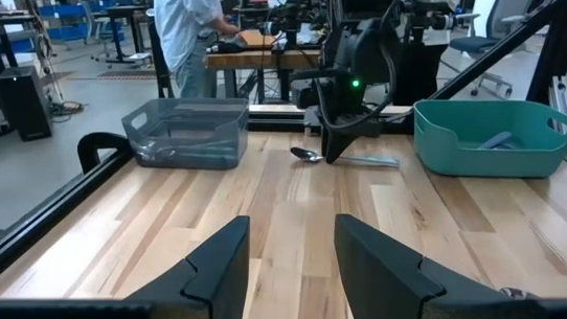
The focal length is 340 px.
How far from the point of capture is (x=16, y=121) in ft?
9.76

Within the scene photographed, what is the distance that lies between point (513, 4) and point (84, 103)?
4.83 m

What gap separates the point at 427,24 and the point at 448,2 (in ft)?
0.37

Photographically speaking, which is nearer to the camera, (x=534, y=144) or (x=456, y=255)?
(x=456, y=255)

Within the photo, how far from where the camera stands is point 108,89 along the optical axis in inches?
180.08

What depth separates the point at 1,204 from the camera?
2042 mm

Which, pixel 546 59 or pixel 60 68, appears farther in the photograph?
pixel 60 68

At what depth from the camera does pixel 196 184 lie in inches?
19.98

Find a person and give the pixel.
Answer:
(185, 33)

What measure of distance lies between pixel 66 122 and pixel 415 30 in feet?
11.06

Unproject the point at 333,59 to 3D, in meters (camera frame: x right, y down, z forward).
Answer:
(0.085, -0.174, 0.600)

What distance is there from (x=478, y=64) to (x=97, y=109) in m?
4.07

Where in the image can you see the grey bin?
[185,133]

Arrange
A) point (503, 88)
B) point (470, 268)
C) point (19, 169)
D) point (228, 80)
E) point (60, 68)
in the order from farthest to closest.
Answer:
1. point (60, 68)
2. point (503, 88)
3. point (19, 169)
4. point (228, 80)
5. point (470, 268)

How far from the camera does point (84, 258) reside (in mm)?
361

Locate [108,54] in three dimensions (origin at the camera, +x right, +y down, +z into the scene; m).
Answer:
(-2.937, -1.748, 5.558)

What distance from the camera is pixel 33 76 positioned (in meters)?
2.98

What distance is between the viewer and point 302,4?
5.610 feet

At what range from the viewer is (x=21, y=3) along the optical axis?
13.226 feet

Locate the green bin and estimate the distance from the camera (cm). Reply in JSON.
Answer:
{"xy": [495, 138], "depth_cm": 59.9}
